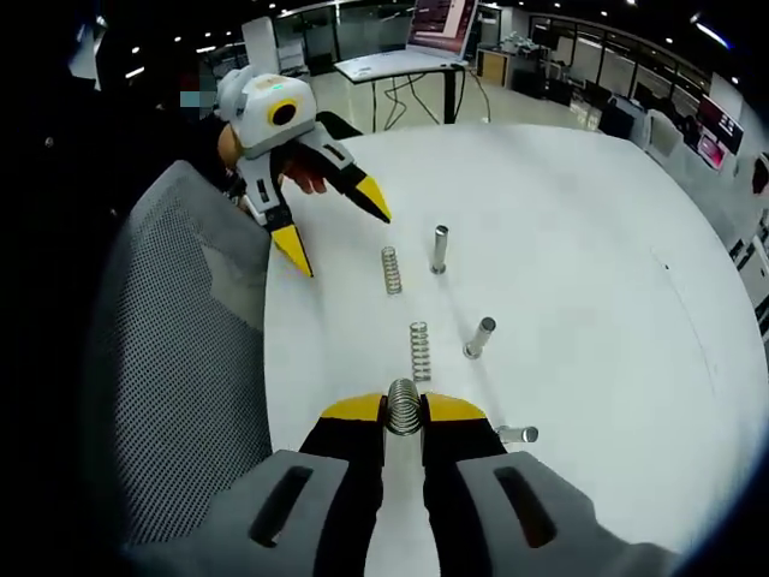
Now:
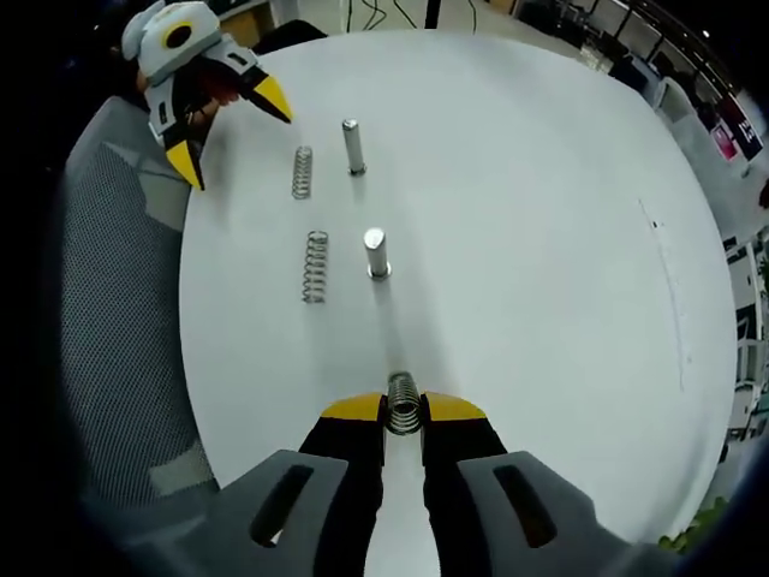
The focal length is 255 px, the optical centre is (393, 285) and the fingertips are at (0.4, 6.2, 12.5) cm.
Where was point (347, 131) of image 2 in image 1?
[439, 236]
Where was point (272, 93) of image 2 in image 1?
[372, 193]
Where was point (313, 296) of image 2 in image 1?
[422, 376]
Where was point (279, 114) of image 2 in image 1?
[378, 214]
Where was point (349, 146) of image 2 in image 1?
[437, 248]
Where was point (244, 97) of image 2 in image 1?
[339, 191]
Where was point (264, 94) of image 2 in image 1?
[366, 193]
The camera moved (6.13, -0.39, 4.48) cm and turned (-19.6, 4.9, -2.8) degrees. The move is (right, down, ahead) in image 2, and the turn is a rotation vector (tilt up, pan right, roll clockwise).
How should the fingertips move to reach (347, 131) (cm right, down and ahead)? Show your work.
Match in image 1: (439, 236)
Lens distortion: too large to triangulate
Depth by eye ≈ 15.5 cm
Right of the camera ≈ -3.3 cm
Down from the camera ≈ -10.9 cm
Offset = (right, down, depth) - fingertips = (-3.3, -10.9, 15.5) - (0.4, 6.2, 12.5) = (-3.7, -17.1, 3.0) cm
Would closing now pinch that exact spot? no
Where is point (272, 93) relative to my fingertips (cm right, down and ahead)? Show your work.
Match in image 1: (372, 193)
Lens distortion: too large to triangulate
Depth by eye ≈ 14.9 cm
Right of the camera ≈ -10.2 cm
Down from the camera ≈ -16.0 cm
Offset = (right, down, depth) - fingertips = (-10.2, -16.0, 14.9) - (0.4, 6.2, 12.5) = (-10.6, -22.2, 2.4) cm
Would closing now pinch that exact spot? no
